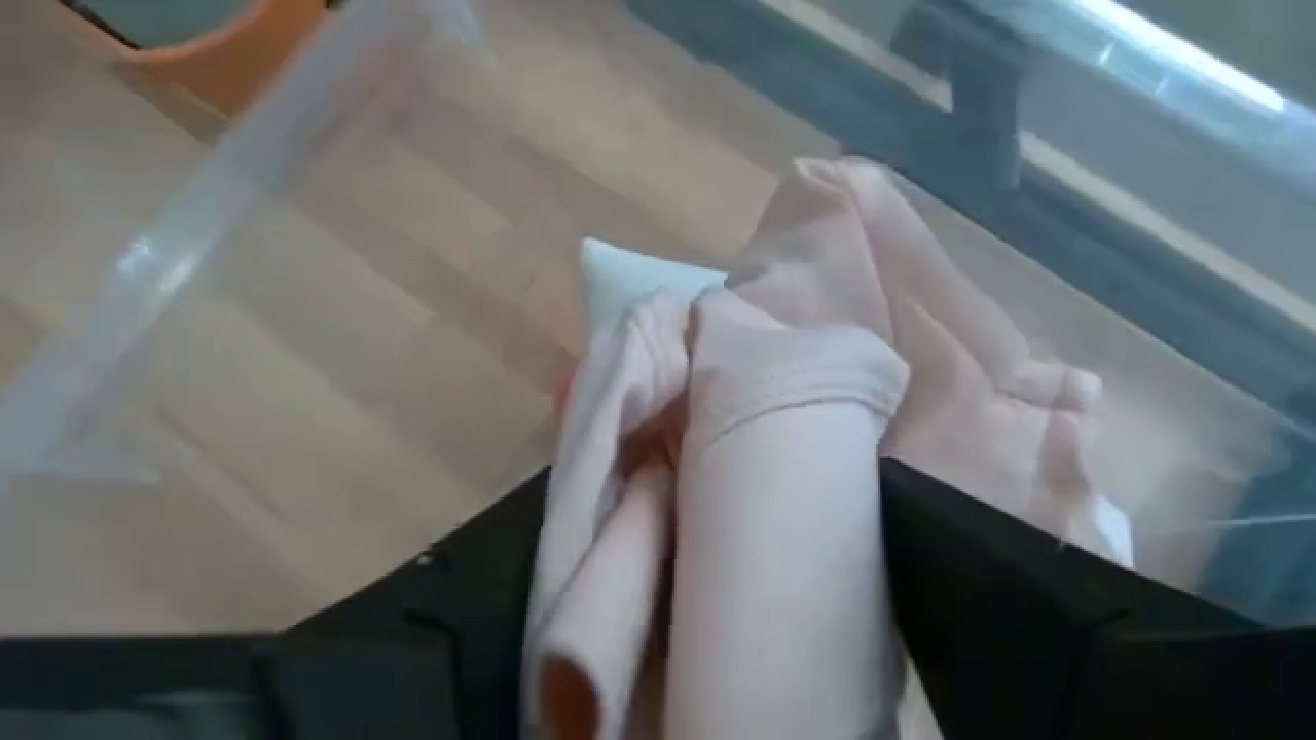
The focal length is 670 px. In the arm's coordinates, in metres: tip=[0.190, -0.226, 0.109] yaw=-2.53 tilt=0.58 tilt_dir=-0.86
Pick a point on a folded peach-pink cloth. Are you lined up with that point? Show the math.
Folded peach-pink cloth: at (772, 525)
Going straight down, the gripper lands at: (735, 485)
Offset right in the picture ≈ 0.003 m
Offset up in the picture ≈ -0.006 m
Picture right, in the arm's axes = (cos(yaw), sin(yaw)) = (cos(-2.53), sin(-2.53)) = (-0.819, -0.574)
Picture up, in the arm's axes = (-sin(yaw), cos(yaw)) = (0.574, -0.819)
Move = offset right * picture right + offset up * picture up = 0.003 * (-0.819, -0.574) + (-0.006) * (0.574, -0.819) = (-0.006, 0.003) m
New position = tip + move = (0.190, -0.226) + (-0.006, 0.003) = (0.184, -0.223) m
Distance to move = sqrt((-0.006)^2 + 0.003^2) = 0.007 m
Lined up (within 0.02 m)? 0.007 < 0.02, so yes
